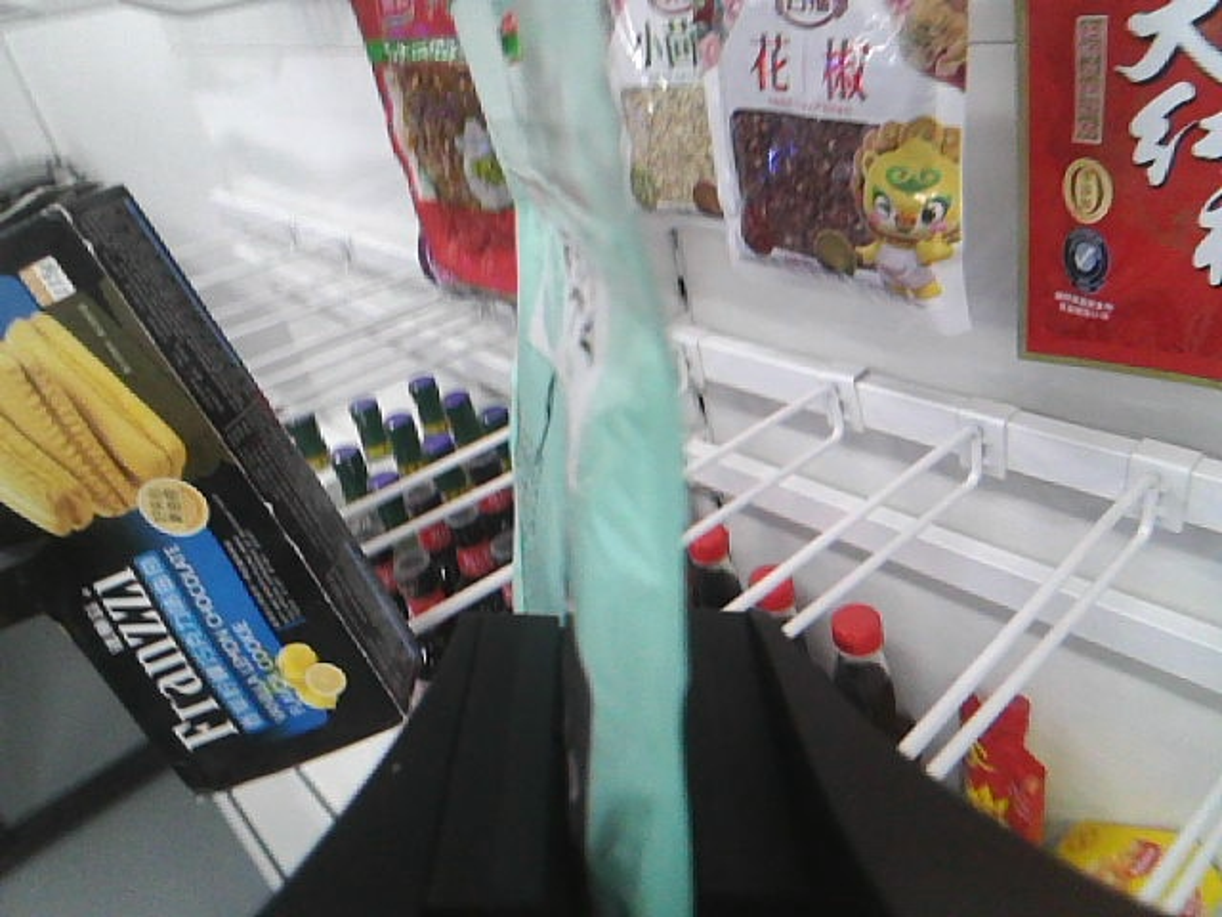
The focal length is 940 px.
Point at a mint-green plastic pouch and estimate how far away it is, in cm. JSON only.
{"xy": [596, 402], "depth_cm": 8.9}
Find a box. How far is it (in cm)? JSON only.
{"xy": [214, 587], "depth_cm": 31.2}
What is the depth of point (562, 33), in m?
0.089
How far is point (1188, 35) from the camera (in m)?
0.324
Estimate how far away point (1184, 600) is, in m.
0.485
